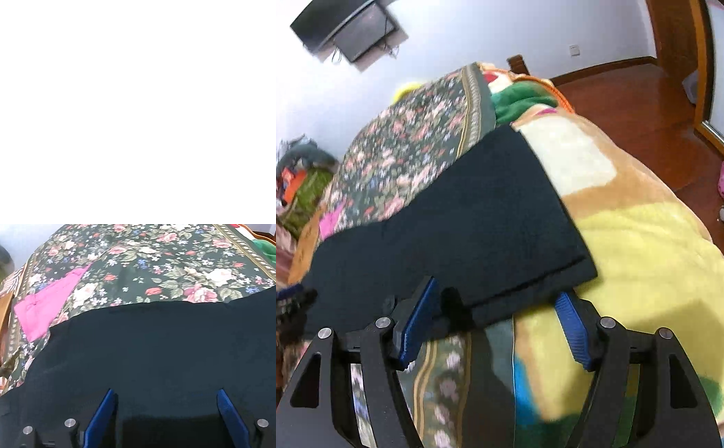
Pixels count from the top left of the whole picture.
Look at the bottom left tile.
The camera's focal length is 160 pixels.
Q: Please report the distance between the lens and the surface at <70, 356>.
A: I'd say 17.6 centimeters.
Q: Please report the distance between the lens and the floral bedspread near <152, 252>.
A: I'd say 33.8 centimeters.
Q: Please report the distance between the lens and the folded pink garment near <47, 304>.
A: I'd say 37.3 centimeters.
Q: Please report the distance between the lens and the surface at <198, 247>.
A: I'd say 35.1 centimeters.
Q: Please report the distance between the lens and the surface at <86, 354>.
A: I'd say 17.0 centimeters.
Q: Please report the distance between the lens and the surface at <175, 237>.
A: I'd say 40.0 centimeters.
